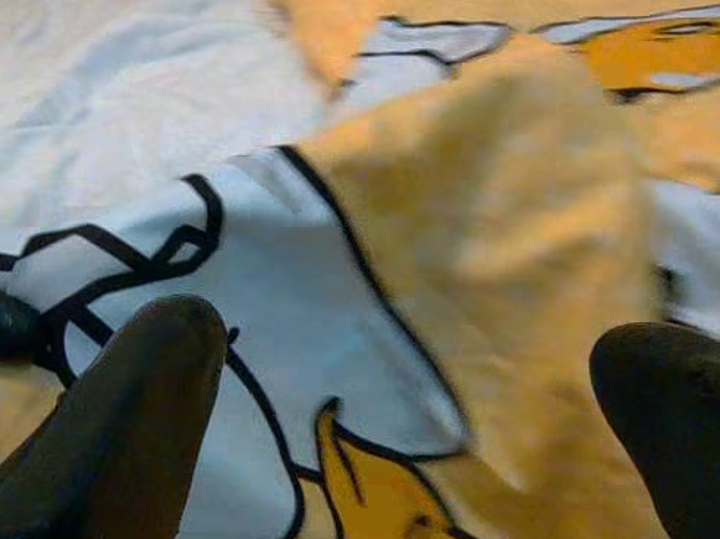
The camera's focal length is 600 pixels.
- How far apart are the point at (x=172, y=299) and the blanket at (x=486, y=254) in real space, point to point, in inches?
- About 7.2 inches
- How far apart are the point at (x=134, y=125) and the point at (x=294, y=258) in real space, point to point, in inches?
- About 12.3 inches
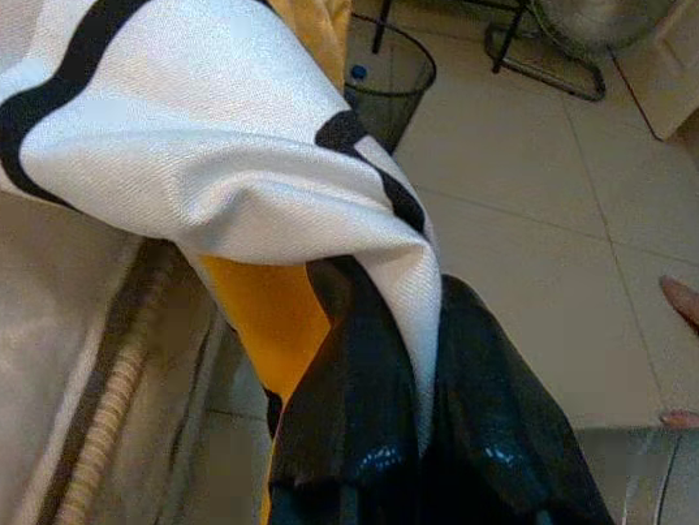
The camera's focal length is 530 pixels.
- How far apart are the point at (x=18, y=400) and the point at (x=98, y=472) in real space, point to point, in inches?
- About 1.4 inches
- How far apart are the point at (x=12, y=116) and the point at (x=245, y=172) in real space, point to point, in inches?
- About 1.7 inches
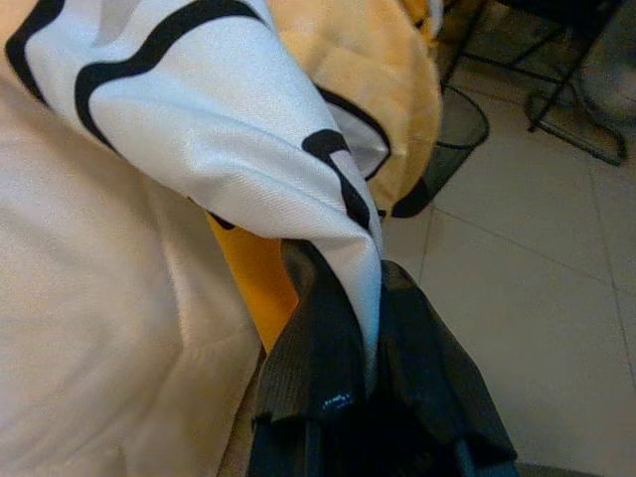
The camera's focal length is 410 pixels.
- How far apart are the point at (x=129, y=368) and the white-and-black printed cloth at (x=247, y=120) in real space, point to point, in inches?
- About 3.4 inches
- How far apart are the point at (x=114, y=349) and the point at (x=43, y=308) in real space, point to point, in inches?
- About 0.9 inches
